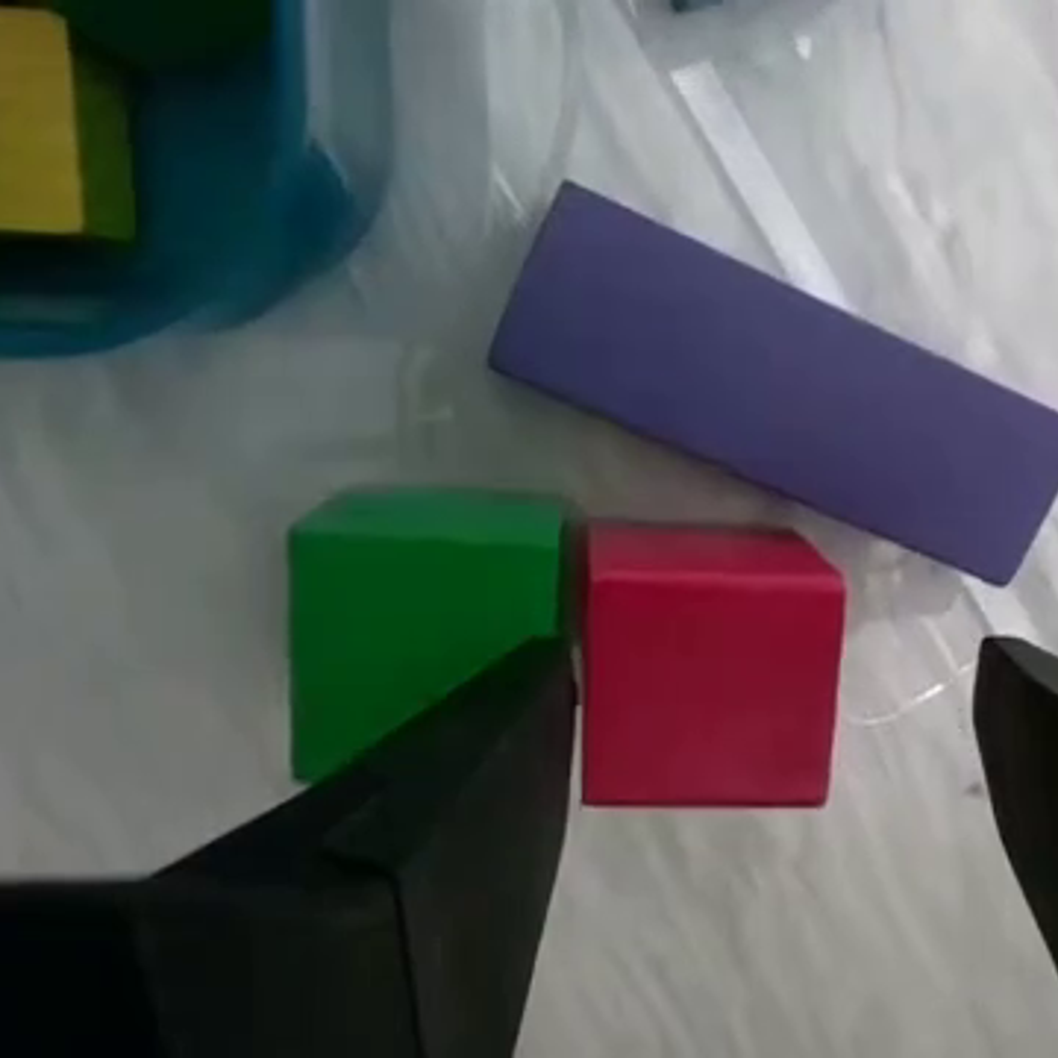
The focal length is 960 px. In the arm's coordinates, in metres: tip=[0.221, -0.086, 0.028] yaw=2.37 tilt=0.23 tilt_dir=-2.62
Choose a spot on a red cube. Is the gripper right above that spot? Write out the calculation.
Red cube: at (712, 601)
Spot straight below the gripper: (755, 675)
Gap right in the image ≈ -0.005 m
Gap up in the image ≈ 0.009 m
Image right, in the arm's axes = (cos(yaw), sin(yaw)) = (cos(2.37), sin(2.37)) = (-0.717, 0.697)
Image up, in the arm's axes = (-sin(yaw), cos(yaw)) = (-0.697, -0.717)
Move = gap right × image right + gap up × image up = -0.005 × (-0.717, 0.697) + 0.009 × (-0.697, -0.717) = (-0.003, -0.010) m
Target = tip + move = (0.221, -0.086) + (-0.003, -0.010) = (0.218, -0.096) m
Length of the move = √((-0.003)² + (-0.010)²) = 0.010 m
Lined up (within 0.02 m)? 0.010 < 0.02, so yes
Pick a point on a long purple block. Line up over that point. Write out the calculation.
Long purple block: at (653, 333)
Spot straight below the gripper: (755, 675)
Gap right in the image ≈ -0.011 m
Gap up in the image ≈ 0.040 m
Image right, in the arm's axes = (cos(yaw), sin(yaw)) = (cos(2.37), sin(2.37)) = (-0.717, 0.697)
Image up, in the arm's axes = (-sin(yaw), cos(yaw)) = (-0.697, -0.717)
Move = gap right × image right + gap up × image up = -0.011 × (-0.717, 0.697) + 0.040 × (-0.697, -0.717) = (-0.020, -0.036) m
Target = tip + move = (0.221, -0.086) + (-0.020, -0.036) = (0.201, -0.122) m
Length of the move = √((-0.020)² + (-0.036)²) = 0.041 m
Lined up to begin with (within 0.02 m)? 0.041 ≥ 0.02, so no
